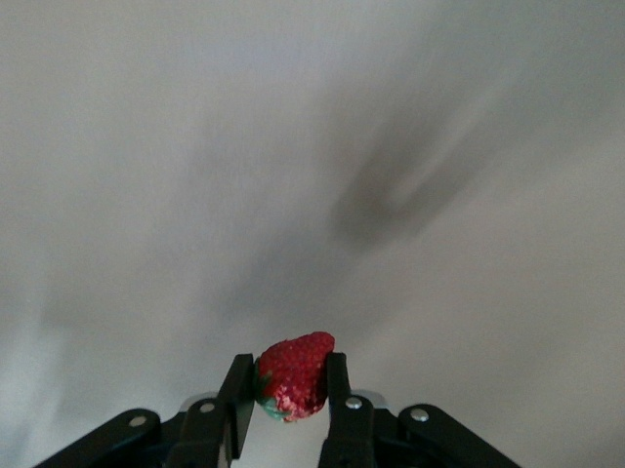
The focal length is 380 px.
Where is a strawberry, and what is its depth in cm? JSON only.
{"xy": [294, 374], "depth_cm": 14.5}
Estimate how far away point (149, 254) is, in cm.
23.0
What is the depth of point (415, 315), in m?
0.237
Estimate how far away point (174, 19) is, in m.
0.170
